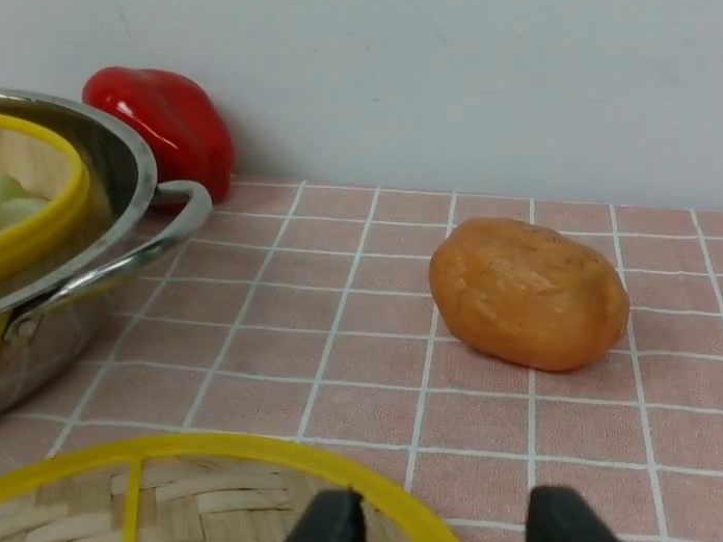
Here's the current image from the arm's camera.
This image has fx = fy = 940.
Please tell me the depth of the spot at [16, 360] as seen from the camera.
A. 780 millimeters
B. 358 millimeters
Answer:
B.
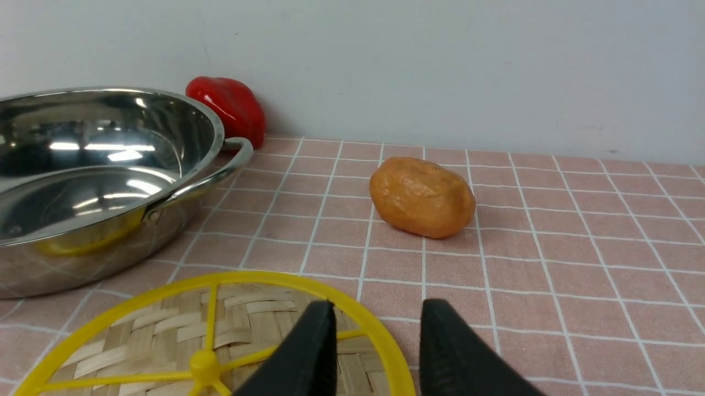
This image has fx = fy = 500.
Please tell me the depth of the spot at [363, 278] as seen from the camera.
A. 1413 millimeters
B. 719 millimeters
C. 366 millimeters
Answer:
C.
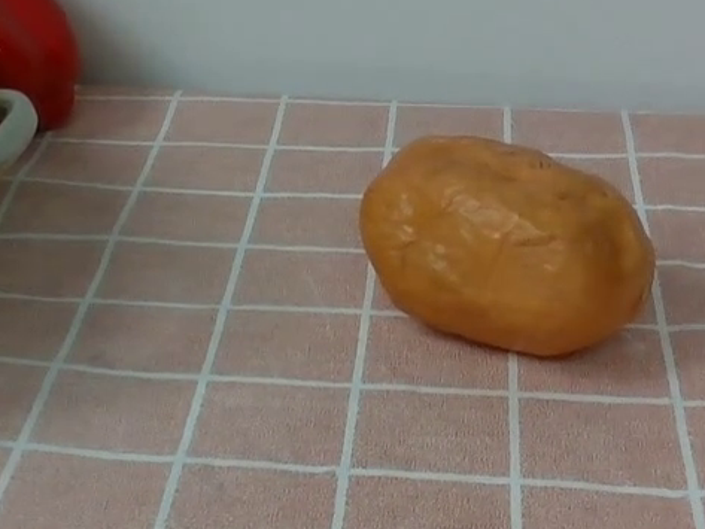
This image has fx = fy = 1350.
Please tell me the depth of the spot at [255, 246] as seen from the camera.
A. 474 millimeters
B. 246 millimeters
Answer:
A.
